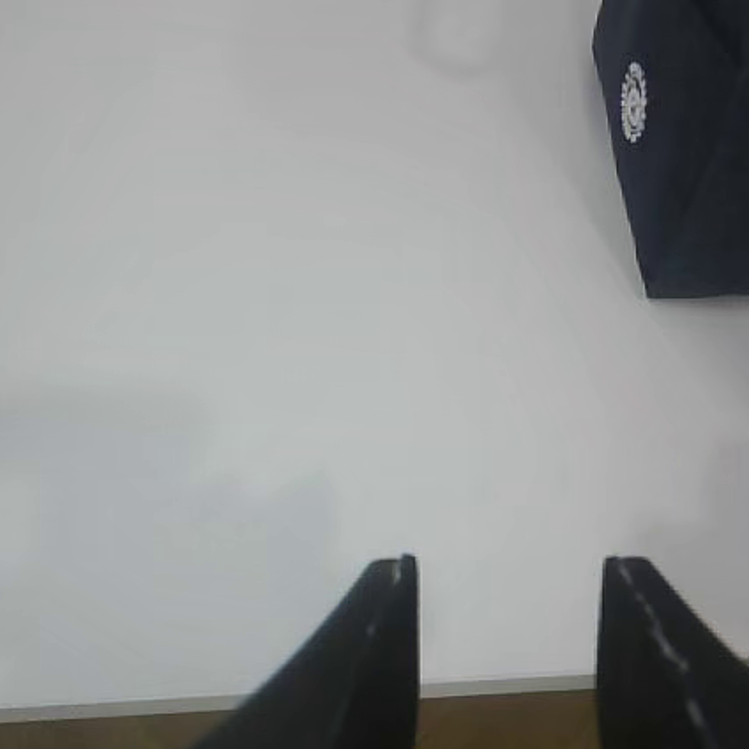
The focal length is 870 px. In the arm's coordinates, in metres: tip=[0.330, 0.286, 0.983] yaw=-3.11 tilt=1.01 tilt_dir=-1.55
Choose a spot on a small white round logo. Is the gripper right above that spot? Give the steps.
Small white round logo: pixel (636, 76)
Going straight down, the gripper lands: below the image
Error right in the image ~ 0.060 m
Error up in the image ~ 0.293 m
Image right, in the arm's axes = (cos(yaw), sin(yaw)) = (cos(-3.11), sin(-3.11)) = (-1.000, -0.032)
Image up, in the arm's axes = (-sin(yaw), cos(yaw)) = (0.032, -1.000)
Move = error right * image right + error up * image up = 0.060 * (-1.000, -0.032) + 0.293 * (0.032, -1.000) = (-0.051, -0.295) m
Target = tip + move = (0.330, 0.286) + (-0.051, -0.295) = (0.279, -0.009) m
Distance to move = sqrt((-0.051)**2 + (-0.295)**2) = 0.299 m
Lined up (within 0.02 m)? 0.299 >= 0.02, so no
